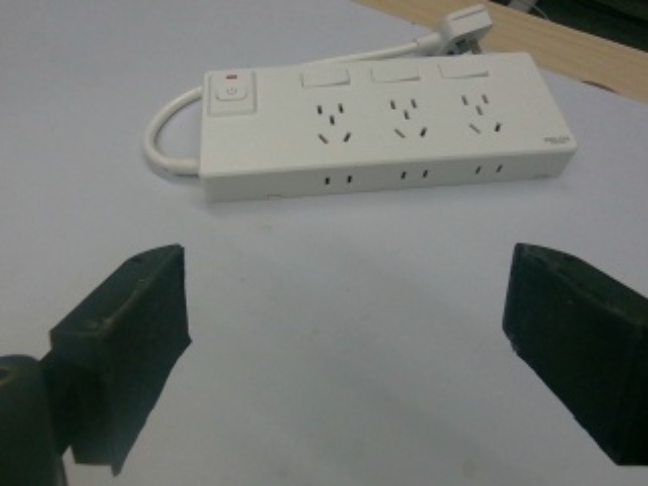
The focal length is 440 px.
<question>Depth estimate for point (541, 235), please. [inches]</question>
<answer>9.8 in.</answer>
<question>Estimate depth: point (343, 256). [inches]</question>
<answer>9.4 in.</answer>
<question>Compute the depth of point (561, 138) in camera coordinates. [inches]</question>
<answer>10.0 in.</answer>
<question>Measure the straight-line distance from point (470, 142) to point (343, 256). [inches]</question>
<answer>3.8 in.</answer>
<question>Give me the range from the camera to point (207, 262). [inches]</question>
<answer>9.2 in.</answer>
